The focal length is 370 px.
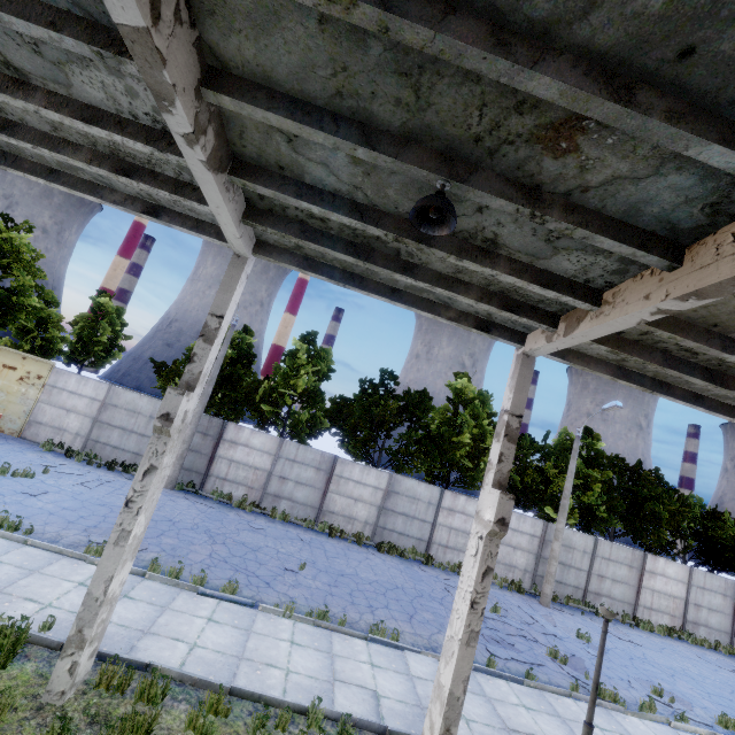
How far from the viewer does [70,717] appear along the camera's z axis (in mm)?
4953

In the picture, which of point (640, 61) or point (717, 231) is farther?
point (717, 231)

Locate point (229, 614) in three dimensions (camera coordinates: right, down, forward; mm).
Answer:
(-3386, 6056, 8992)

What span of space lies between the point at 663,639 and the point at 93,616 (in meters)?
25.4

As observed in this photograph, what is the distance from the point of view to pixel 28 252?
23.9m

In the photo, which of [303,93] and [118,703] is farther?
[118,703]

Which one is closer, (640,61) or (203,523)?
(640,61)

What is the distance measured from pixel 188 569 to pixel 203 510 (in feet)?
19.1

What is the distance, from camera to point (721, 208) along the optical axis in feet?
12.3

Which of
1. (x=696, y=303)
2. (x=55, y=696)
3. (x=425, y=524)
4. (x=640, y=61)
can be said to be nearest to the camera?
(x=640, y=61)

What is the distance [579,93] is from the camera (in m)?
2.89

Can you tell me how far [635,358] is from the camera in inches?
258

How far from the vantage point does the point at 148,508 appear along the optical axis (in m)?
6.23

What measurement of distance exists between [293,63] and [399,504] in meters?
19.2

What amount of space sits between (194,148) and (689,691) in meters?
21.6

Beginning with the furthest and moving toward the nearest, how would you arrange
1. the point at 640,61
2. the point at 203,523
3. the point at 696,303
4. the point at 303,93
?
the point at 203,523 → the point at 696,303 → the point at 303,93 → the point at 640,61

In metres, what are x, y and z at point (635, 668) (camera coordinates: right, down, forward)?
(10.02, 11.27, 13.73)

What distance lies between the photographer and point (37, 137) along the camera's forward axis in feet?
19.2

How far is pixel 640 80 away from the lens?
2938 millimetres

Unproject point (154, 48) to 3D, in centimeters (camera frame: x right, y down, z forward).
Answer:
(-182, -272, 313)

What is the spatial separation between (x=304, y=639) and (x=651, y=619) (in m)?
21.8

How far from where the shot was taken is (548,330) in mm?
6516

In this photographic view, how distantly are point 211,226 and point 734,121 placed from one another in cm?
724
